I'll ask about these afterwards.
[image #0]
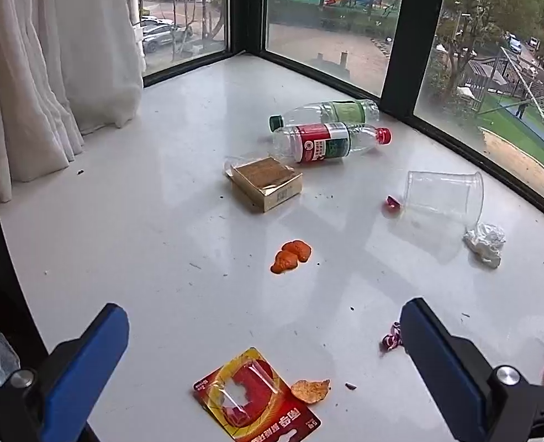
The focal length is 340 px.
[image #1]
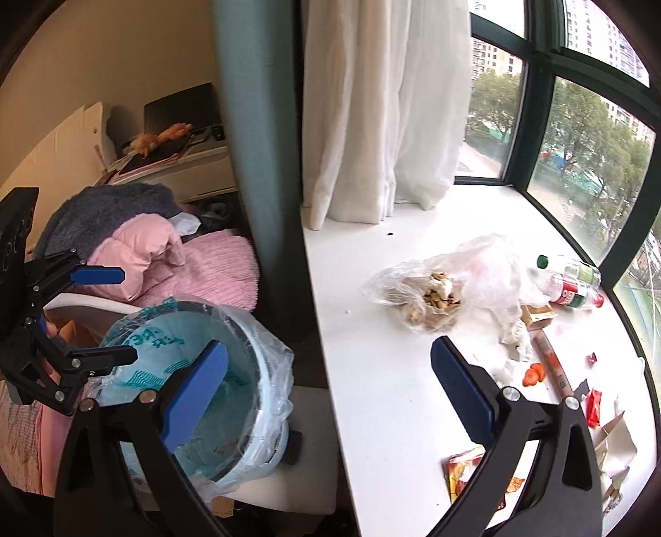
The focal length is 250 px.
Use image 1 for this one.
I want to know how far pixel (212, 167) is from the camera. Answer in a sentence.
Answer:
Pixel (212, 167) sits 0.626 m from the camera.
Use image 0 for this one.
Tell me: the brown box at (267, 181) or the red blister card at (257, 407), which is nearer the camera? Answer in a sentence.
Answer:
Depth-wise, of the brown box at (267, 181) and the red blister card at (257, 407), the nearer is the red blister card.
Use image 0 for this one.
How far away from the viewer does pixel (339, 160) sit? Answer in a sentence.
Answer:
The distance from the camera to pixel (339, 160) comes out to 0.598 m.
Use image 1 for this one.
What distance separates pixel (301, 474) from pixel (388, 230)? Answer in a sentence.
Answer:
The estimated distance from pixel (388, 230) to pixel (301, 474) is 0.543 m.
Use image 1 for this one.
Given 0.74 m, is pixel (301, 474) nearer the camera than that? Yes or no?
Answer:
Yes
